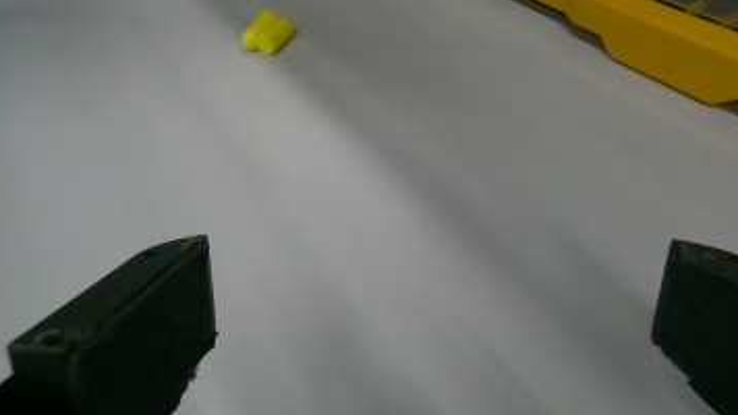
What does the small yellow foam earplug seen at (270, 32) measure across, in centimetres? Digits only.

2.5

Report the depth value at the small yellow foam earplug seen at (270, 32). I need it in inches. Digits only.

9.7

